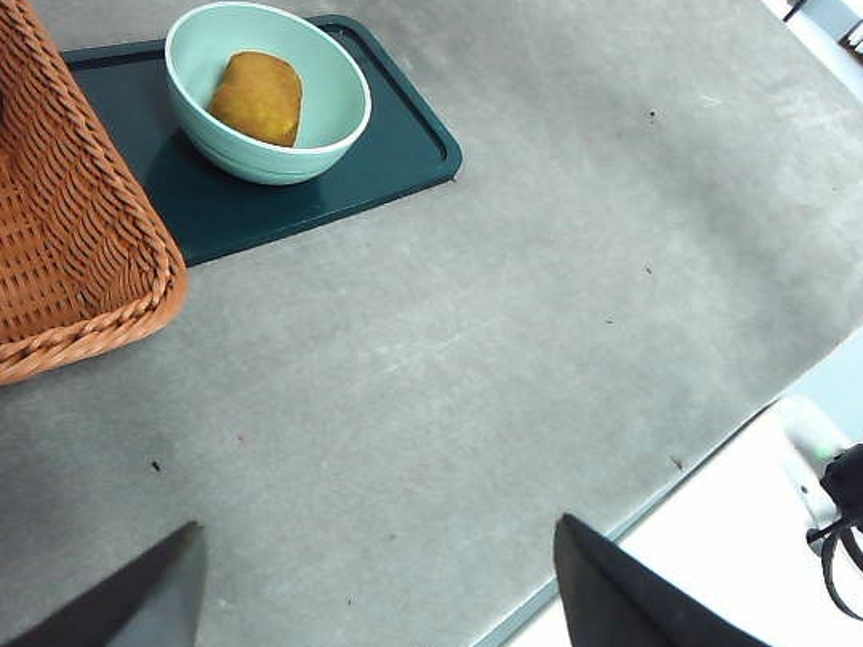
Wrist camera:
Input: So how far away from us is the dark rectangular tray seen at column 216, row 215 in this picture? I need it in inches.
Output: Approximately 16.9 inches.
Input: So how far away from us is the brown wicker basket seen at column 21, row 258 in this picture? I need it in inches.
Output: Approximately 14.3 inches.
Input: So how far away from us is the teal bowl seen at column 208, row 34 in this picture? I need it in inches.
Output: Approximately 17.5 inches.
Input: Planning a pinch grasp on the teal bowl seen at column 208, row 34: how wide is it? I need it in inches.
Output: Approximately 4.8 inches.
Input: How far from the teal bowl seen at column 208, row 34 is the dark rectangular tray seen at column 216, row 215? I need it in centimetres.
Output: Approximately 11.5 centimetres.
